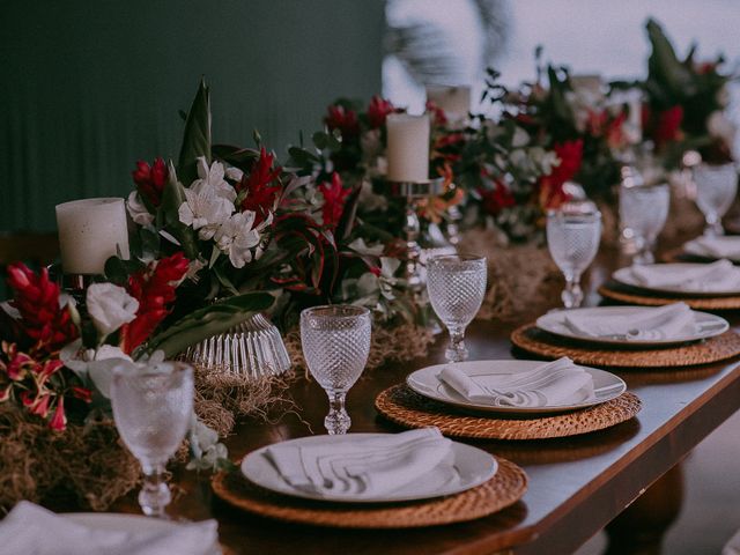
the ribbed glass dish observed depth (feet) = 7
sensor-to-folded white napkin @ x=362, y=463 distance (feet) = 6
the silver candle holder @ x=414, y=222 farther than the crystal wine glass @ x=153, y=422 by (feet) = 3
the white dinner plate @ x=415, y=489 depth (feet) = 6
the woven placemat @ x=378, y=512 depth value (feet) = 6
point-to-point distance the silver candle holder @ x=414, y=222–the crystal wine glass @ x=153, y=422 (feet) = 4
